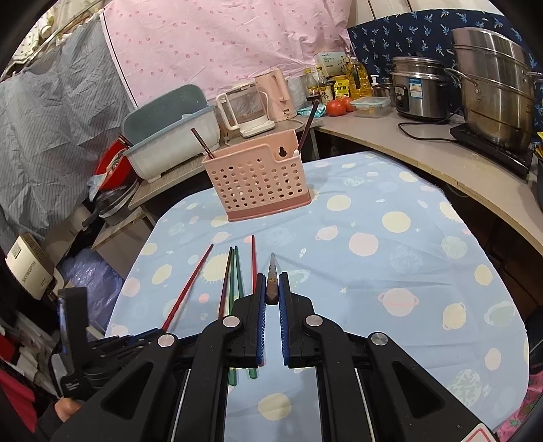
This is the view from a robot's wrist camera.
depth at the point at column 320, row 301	25 cm
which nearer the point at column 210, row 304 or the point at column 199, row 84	the point at column 210, row 304
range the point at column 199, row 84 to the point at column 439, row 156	101 cm
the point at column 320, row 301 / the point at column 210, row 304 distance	16 cm
